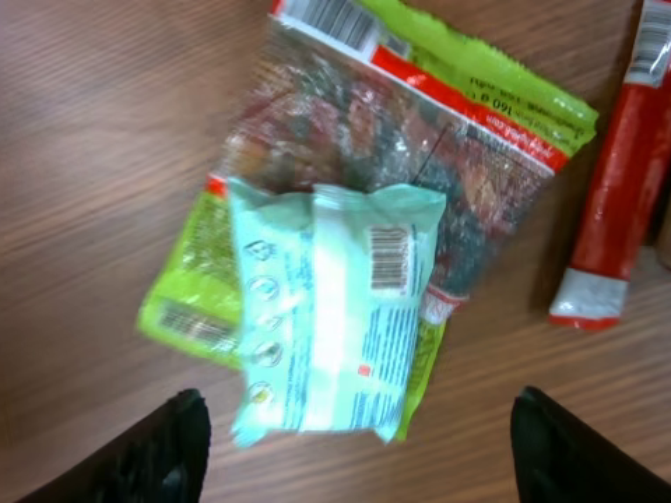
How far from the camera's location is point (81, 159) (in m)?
0.21

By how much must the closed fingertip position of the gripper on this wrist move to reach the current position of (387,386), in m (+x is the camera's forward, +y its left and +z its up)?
(0.105, -0.018, -0.026)

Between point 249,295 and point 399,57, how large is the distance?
0.11 metres

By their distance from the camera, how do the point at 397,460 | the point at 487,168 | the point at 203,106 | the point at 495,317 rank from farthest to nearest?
the point at 397,460 → the point at 495,317 → the point at 203,106 → the point at 487,168

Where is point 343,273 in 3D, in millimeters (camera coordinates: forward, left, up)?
(170, -3, -8)

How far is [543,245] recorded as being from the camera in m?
0.21

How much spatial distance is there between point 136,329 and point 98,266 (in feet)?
0.12

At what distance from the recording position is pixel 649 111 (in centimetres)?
18.2

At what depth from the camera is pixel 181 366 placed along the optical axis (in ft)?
0.78

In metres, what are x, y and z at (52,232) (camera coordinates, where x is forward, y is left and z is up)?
(0.217, 0.131, 0.009)

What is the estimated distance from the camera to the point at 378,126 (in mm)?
172

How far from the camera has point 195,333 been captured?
0.22 m

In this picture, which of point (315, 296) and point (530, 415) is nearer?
point (530, 415)

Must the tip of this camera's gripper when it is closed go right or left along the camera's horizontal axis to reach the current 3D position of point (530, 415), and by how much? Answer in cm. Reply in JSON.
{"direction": "right", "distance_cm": 3.2}

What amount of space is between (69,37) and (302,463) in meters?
0.24

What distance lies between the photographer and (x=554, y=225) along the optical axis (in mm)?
209

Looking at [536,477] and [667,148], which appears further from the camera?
[667,148]

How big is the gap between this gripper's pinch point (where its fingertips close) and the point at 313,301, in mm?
87

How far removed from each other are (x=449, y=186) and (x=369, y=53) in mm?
58

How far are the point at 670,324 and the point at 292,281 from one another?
199 mm

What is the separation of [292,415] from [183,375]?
0.07m

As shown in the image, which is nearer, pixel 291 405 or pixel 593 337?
pixel 291 405

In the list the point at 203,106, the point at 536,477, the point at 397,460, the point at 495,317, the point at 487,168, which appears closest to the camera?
the point at 536,477

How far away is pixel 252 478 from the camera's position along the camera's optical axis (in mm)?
261

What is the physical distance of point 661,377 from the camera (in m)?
0.23

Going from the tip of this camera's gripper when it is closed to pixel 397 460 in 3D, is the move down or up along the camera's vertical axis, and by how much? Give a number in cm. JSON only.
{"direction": "down", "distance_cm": 8.5}

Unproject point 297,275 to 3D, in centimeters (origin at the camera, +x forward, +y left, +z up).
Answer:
(17.4, 1.4, -0.9)
